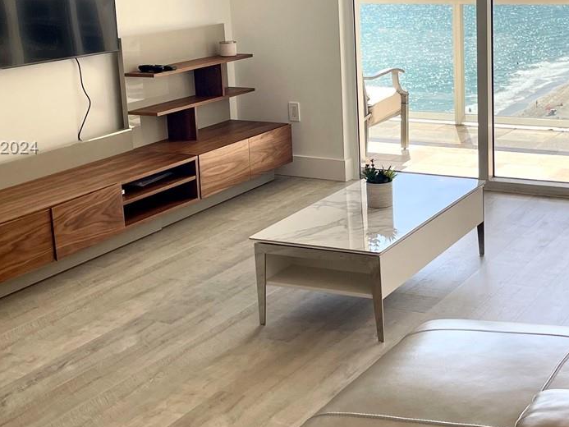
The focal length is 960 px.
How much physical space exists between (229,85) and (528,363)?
4.25 meters

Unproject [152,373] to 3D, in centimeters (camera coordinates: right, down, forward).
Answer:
(-46, 57, 360)

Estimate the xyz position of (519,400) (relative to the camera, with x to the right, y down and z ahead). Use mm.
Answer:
(542, 433, 2190)

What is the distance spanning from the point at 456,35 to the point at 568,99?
79 cm

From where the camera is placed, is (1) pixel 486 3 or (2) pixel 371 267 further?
(1) pixel 486 3

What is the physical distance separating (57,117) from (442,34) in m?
2.27

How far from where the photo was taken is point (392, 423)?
2171 mm

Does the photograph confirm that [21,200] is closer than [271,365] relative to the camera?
No

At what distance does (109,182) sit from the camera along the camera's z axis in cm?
477

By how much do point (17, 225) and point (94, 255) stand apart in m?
0.67

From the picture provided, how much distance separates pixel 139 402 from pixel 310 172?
10.2ft

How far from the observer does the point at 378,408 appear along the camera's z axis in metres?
2.25

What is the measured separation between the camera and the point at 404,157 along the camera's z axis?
6061mm

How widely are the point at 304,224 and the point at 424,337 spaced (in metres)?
1.40

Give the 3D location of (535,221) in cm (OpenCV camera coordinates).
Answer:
(135, 5, 502)

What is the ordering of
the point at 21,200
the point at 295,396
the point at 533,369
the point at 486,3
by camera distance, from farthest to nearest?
the point at 486,3 → the point at 21,200 → the point at 295,396 → the point at 533,369

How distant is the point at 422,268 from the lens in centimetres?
408

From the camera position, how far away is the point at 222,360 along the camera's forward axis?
3651 mm

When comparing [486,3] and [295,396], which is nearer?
[295,396]

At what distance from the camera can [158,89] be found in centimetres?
570

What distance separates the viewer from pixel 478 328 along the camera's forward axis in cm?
265

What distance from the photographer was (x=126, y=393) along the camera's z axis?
3.46 metres

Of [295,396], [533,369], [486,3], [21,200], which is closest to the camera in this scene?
[533,369]
